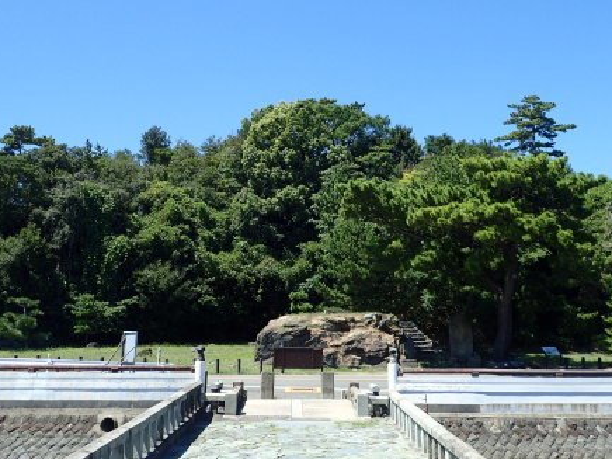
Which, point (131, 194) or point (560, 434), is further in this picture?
point (131, 194)

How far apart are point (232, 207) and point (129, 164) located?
14.9 metres

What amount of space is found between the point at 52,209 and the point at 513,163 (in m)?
30.1

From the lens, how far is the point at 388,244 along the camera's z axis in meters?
31.1

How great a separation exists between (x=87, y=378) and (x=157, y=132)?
61692mm

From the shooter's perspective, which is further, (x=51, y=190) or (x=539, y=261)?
(x=51, y=190)

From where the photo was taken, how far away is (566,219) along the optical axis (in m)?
28.1

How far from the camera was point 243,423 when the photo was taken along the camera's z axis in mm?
14639

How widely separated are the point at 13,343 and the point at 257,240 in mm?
16863

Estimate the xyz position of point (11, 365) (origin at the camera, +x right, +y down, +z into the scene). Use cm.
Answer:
(-917, 424, 2039)

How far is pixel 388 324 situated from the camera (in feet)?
95.9

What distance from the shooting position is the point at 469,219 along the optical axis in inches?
1050

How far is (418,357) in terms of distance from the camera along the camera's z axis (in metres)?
30.1

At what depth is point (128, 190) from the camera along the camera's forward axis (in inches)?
1934

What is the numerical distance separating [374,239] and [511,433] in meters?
16.7

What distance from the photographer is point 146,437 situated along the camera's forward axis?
34.5ft

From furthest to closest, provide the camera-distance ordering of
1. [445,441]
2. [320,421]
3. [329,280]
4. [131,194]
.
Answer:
1. [131,194]
2. [329,280]
3. [320,421]
4. [445,441]

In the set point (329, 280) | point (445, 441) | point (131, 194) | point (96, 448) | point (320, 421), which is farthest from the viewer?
point (131, 194)

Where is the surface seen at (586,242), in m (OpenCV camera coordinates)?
(12.01, 0.53, 28.10)

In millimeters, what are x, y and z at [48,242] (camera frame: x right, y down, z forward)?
(-17367, 844, 43759)

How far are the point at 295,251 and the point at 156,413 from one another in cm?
3515

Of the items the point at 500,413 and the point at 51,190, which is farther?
the point at 51,190

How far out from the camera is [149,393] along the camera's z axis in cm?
1604
